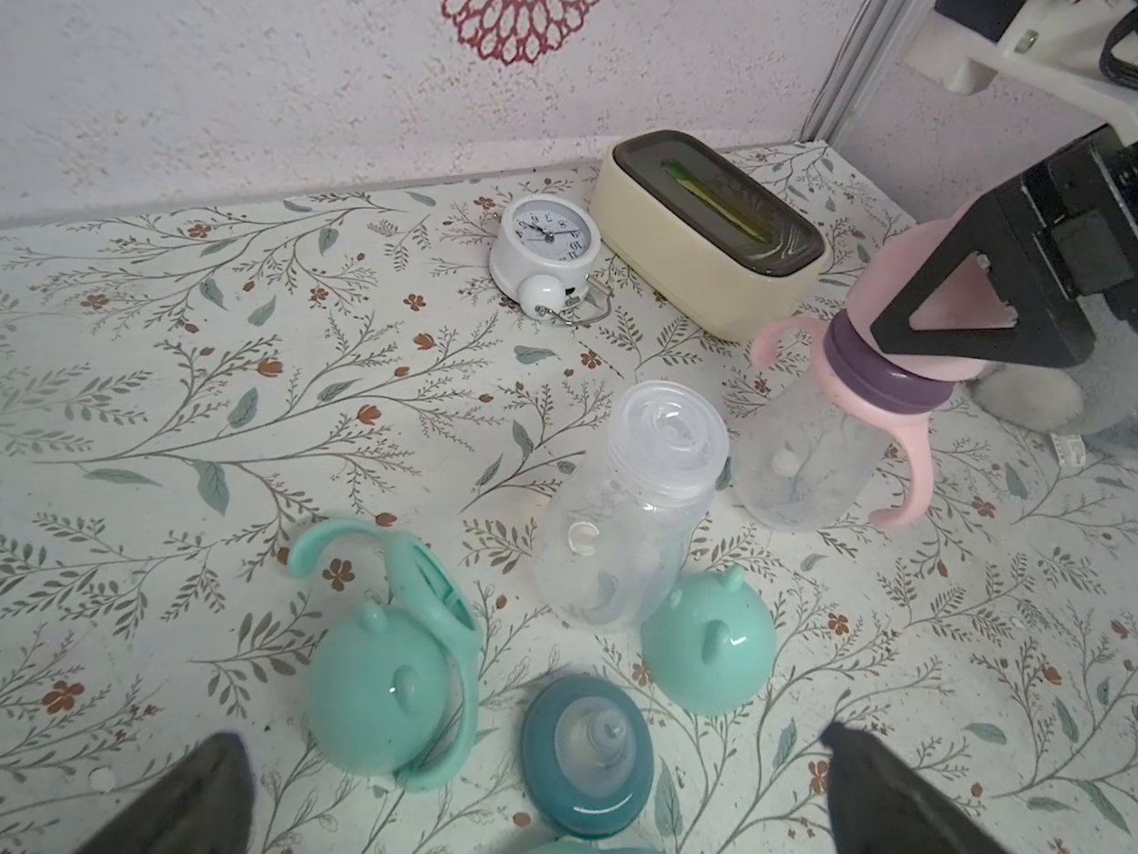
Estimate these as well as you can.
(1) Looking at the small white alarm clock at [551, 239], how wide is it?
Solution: 7.5 centimeters
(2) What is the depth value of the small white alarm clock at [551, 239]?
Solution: 47.2 centimeters
